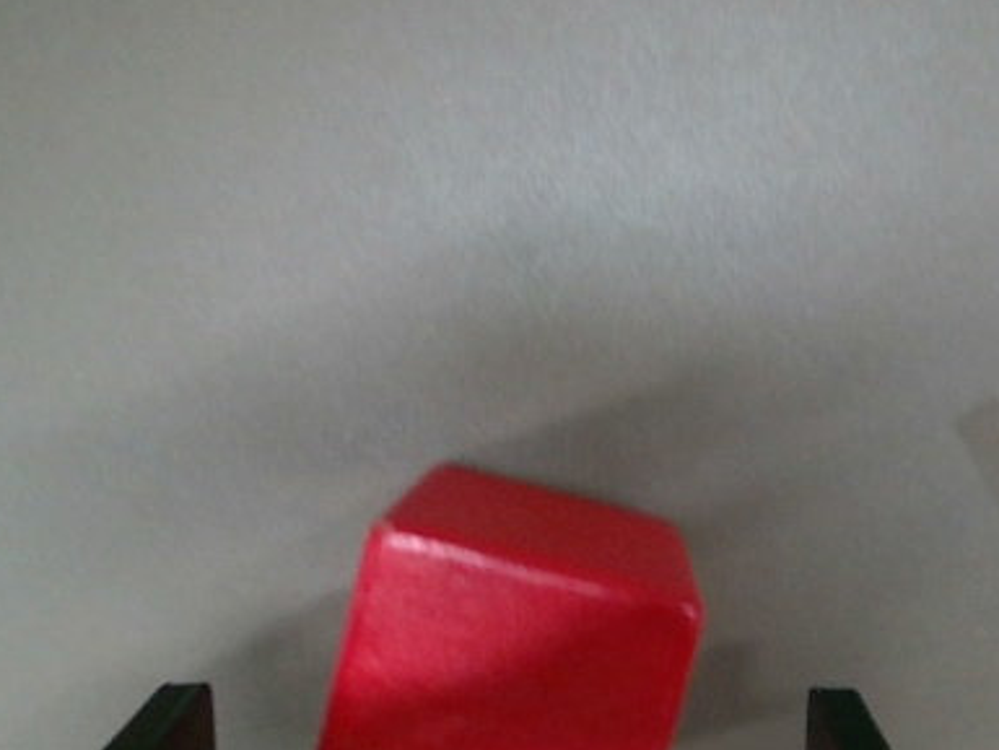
how should u move the fingers to reach the red block (side, height, depth)
Tell me briefly. -> 0.003 m right, 0.022 m up and 0.016 m back.
